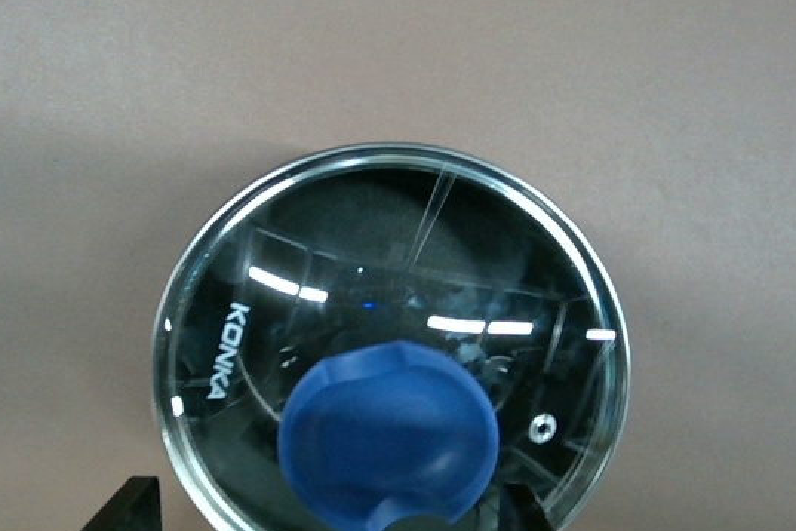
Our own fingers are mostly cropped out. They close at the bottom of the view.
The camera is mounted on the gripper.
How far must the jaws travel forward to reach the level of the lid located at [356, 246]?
9.0 centimeters ahead.
